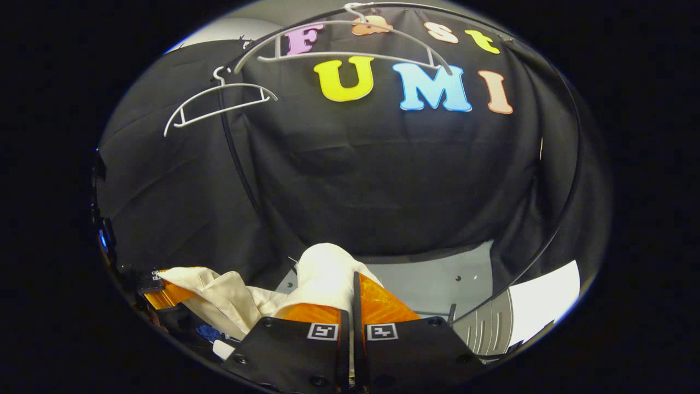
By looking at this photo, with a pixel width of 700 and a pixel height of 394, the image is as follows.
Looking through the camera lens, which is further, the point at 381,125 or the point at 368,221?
the point at 368,221

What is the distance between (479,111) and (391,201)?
74.2 centimetres

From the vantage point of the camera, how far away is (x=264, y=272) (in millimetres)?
1025

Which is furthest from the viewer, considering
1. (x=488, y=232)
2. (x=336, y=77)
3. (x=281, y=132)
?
(x=488, y=232)

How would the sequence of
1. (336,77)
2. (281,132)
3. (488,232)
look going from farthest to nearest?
(488,232)
(281,132)
(336,77)

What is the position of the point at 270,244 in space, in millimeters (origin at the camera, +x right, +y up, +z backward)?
(-558, -342, -1088)

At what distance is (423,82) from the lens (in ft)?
1.896

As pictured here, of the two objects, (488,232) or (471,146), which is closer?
(471,146)

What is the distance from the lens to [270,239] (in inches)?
42.95

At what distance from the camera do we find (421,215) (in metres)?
0.964

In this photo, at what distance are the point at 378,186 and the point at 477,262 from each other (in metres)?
1.032

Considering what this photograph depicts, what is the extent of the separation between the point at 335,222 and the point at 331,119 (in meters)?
0.685

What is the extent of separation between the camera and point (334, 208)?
102.3cm

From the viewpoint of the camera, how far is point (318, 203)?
1.022 m

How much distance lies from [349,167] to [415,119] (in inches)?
16.92

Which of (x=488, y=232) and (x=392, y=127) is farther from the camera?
(x=488, y=232)

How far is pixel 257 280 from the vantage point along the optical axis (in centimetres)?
94.5

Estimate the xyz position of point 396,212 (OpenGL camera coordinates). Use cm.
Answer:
(25.8, -6.9, -97.4)

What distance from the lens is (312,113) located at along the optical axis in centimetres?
76.2

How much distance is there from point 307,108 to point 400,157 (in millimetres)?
552

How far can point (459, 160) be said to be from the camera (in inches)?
29.08

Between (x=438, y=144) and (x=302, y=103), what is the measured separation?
0.719 meters

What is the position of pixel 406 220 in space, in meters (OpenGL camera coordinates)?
(0.324, -0.131, -0.998)
